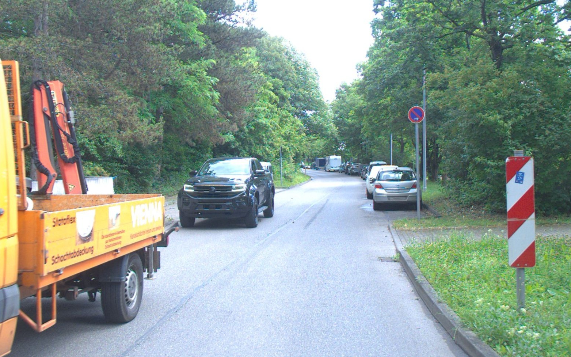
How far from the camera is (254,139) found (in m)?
43.9

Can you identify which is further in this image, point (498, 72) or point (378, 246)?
point (498, 72)

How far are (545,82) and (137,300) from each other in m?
14.2

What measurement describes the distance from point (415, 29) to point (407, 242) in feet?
36.4

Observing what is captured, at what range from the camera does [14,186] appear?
12.5ft

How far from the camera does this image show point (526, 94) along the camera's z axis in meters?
15.3

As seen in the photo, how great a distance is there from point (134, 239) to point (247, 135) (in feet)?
125

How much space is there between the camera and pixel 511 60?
1763 centimetres

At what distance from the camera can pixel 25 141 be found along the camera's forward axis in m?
4.02

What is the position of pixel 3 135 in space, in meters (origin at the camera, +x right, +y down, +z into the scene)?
(-2.05, -0.30, 4.23)

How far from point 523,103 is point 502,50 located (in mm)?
3996

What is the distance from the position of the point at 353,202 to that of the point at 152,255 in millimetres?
19178

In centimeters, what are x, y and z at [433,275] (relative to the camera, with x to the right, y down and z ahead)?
(188, 118, 759)

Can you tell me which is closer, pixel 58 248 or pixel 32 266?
pixel 32 266

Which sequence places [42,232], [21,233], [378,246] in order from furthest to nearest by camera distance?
[378,246]
[42,232]
[21,233]

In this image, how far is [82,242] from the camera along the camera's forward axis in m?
4.51

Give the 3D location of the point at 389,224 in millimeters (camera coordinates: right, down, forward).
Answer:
(2758, 1152, 15743)

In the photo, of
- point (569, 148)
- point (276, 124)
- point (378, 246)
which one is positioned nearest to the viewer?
point (378, 246)

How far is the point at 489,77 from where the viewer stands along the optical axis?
16.0 metres

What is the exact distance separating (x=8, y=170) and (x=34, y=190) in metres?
0.31

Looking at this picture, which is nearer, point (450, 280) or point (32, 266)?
point (32, 266)

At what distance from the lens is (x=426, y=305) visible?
6.59 metres

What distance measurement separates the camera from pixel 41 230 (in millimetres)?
4145
